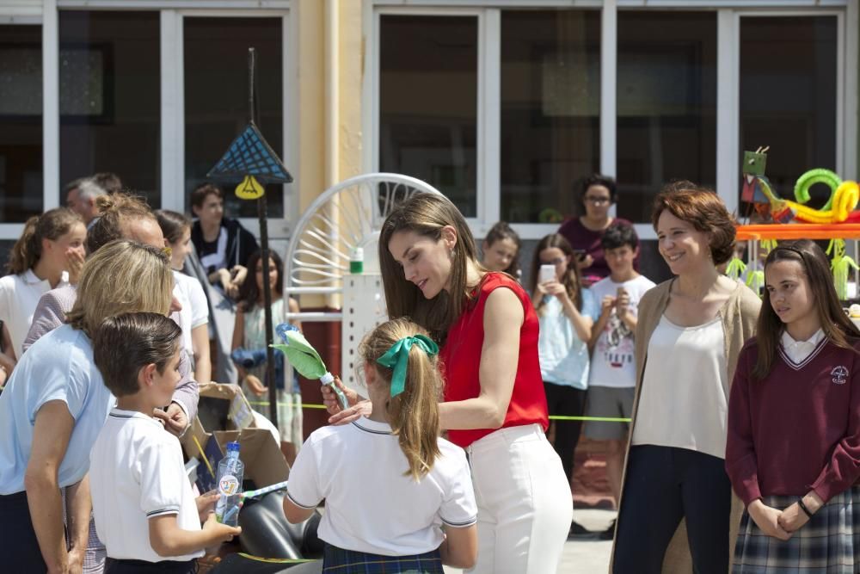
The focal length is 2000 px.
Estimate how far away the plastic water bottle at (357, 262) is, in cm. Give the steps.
Edges: (356, 246), (356, 274)
True size ≈ 15.0 cm
Size in pixels = 274 − 246 = 28 px
Distance from the camera = focal length × true size ÷ size in pixels = 2000 × 15.0 ÷ 28 = 1071.4 cm
